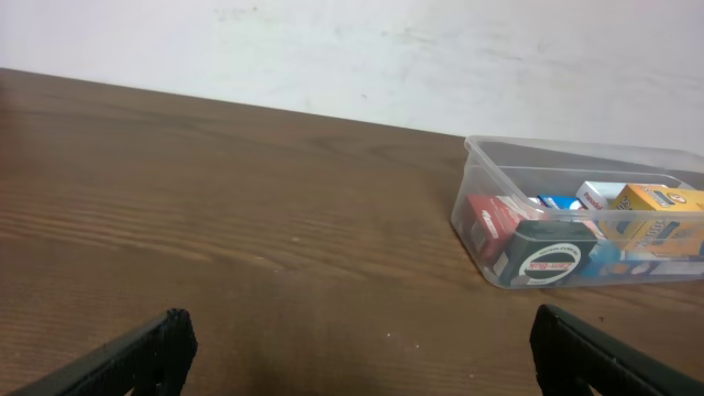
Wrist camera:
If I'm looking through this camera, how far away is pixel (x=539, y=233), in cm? 29
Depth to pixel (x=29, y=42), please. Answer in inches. 21
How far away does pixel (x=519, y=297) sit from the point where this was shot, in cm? 33
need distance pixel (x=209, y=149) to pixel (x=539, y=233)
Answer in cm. 39
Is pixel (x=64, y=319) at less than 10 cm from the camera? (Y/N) N
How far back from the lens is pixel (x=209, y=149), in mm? 456
